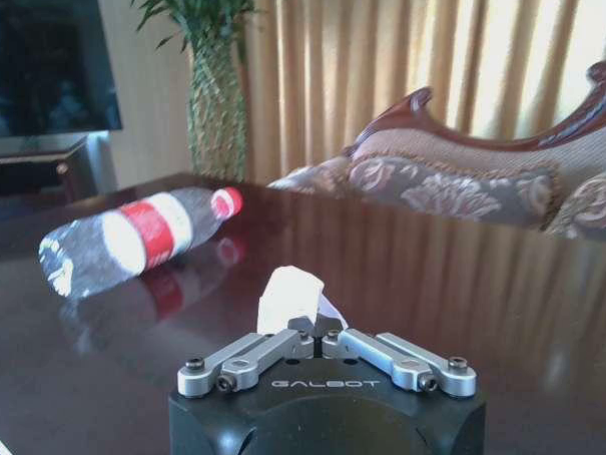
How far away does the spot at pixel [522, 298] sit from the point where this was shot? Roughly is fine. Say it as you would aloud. Thirty-one centimetres
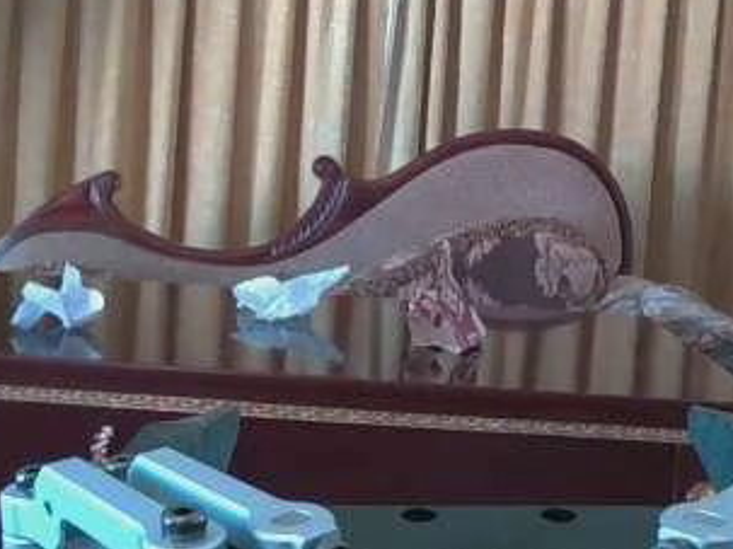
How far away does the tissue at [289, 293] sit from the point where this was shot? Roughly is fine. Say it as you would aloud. One hundred ten centimetres
